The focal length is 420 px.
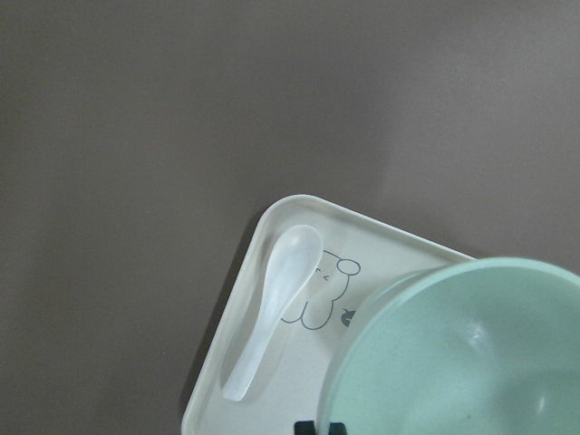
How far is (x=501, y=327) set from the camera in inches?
7.73

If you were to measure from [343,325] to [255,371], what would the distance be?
0.253 feet

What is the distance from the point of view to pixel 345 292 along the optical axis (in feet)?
1.090

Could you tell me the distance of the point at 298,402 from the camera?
33.6 cm

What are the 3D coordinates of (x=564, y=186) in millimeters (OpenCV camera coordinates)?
(226, -28, 347)

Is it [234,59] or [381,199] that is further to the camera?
[381,199]

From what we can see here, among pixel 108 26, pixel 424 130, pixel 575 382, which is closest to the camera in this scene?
pixel 575 382

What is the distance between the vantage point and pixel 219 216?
12.52 inches

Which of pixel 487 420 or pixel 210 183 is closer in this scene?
pixel 487 420

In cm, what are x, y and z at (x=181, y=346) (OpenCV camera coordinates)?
(-8.3, 9.7, 32.3)

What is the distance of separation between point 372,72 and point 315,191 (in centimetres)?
10.1

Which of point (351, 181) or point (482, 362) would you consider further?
point (351, 181)

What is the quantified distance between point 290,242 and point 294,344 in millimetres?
85

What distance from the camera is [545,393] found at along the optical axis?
0.636 ft

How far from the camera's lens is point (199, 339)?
324 millimetres

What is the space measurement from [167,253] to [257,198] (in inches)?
3.13

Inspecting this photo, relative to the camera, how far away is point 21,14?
0.291m

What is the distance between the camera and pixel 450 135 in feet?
1.092

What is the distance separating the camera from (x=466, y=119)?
1.093ft

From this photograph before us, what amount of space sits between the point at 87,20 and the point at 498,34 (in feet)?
1.013

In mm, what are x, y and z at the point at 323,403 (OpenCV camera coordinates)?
(14, 78, 179)

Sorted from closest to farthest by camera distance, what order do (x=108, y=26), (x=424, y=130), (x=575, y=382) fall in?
(x=575, y=382) < (x=108, y=26) < (x=424, y=130)

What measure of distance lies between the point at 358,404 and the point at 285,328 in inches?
5.58
